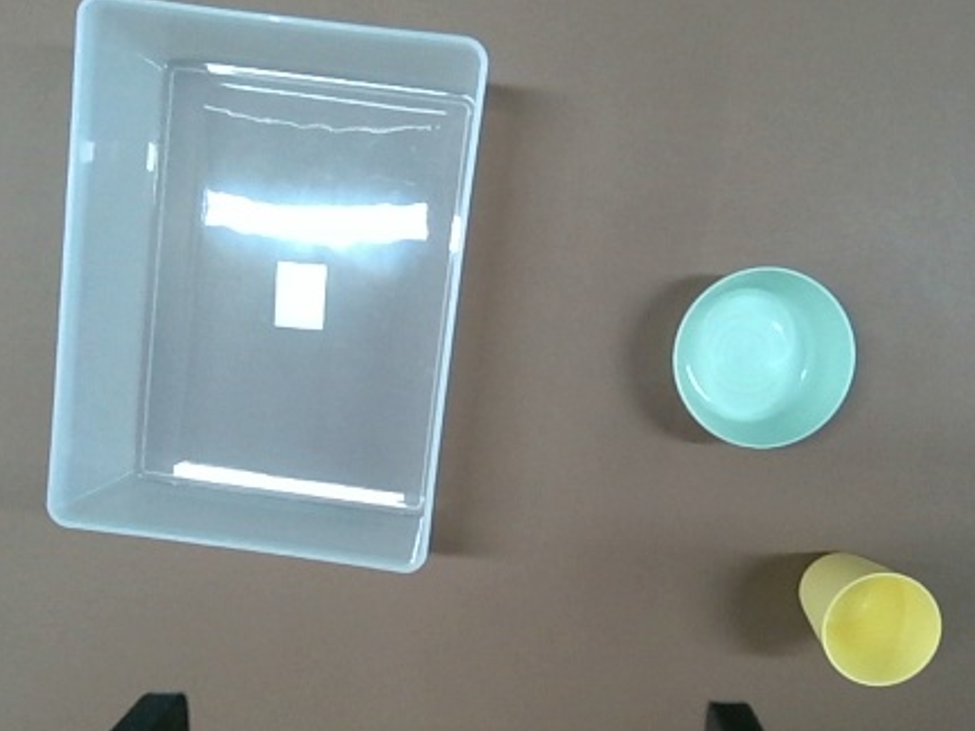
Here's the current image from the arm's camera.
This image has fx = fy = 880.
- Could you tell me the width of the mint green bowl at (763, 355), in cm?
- 12.2 centimetres wide.
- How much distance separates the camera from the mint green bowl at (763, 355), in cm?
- The depth is 62.1 centimetres.
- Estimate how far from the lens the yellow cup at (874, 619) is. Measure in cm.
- Maybe 61.2 centimetres.
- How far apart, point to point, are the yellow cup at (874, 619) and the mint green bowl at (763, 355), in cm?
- I'd say 20.1 centimetres.
